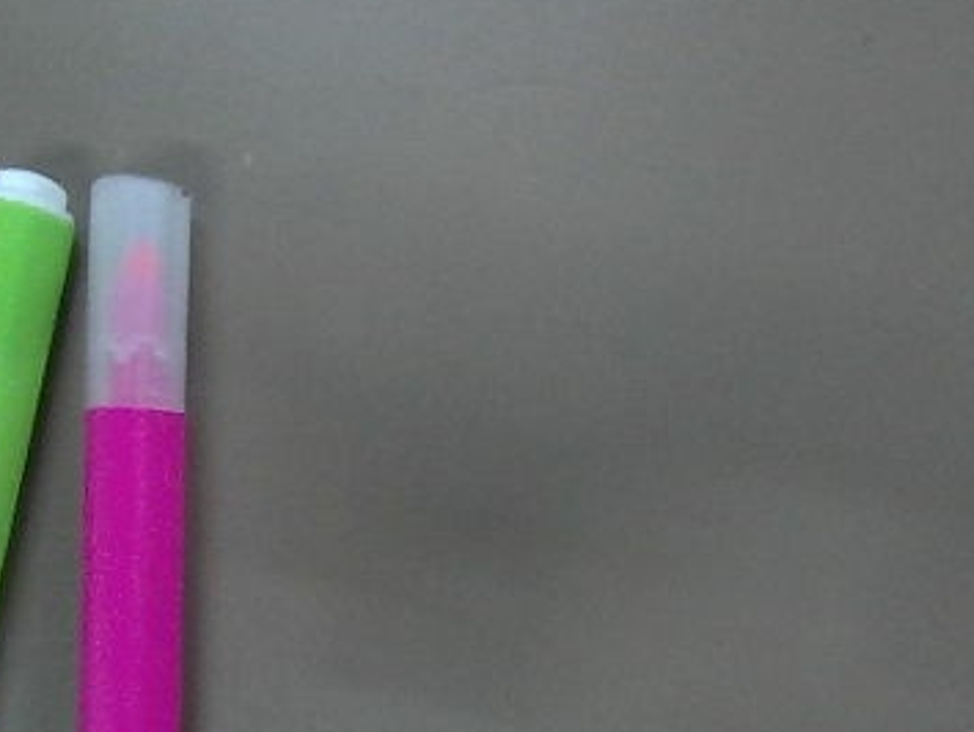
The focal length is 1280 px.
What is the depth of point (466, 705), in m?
0.206
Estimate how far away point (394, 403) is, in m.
0.209
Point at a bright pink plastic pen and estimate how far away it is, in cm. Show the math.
Location: (138, 221)
Edges: (82, 601), (178, 604)
Size in pixels = √((178 − 82)² + (604 − 601)²) = 96 px
Real size ≈ 1.4 cm
Depth = focal length × real size ÷ size in pixels = 1280 × 1.4 ÷ 96 = 18.7 cm
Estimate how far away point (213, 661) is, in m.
0.206
